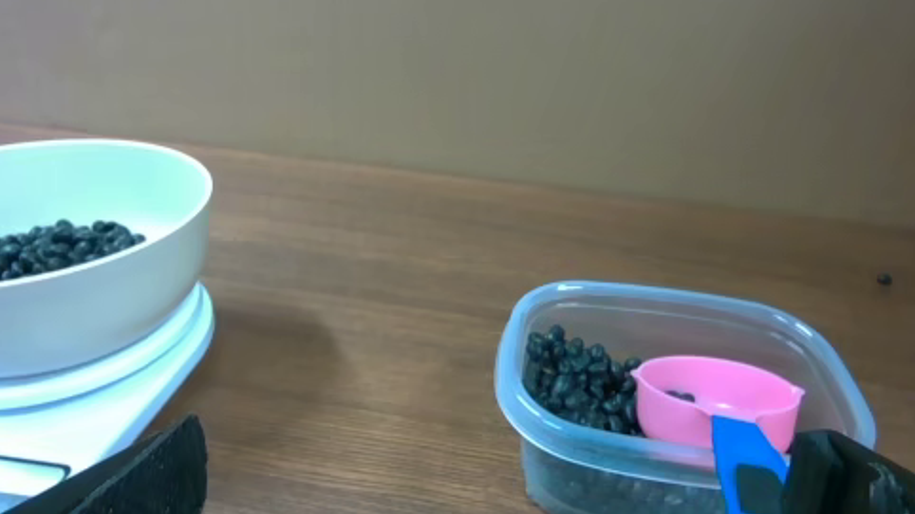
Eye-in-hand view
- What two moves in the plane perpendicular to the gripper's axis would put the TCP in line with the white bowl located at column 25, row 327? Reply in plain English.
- Go 0.20 m left and 0.07 m down.
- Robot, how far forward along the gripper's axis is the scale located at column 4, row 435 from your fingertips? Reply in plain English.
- About 0.14 m.
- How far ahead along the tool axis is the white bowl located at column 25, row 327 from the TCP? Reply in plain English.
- Roughly 0.14 m ahead of the tips.
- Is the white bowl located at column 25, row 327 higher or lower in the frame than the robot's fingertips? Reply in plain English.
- The white bowl located at column 25, row 327 is higher in the frame.
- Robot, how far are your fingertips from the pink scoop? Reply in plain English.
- Looks like 0.26 m.
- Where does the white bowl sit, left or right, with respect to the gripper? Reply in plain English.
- From what I can see, left.
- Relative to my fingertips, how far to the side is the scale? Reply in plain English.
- That's 0.23 m left.
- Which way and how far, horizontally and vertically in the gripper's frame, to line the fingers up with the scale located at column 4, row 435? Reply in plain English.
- The gripper should go 0.23 m left and 0.12 m down.
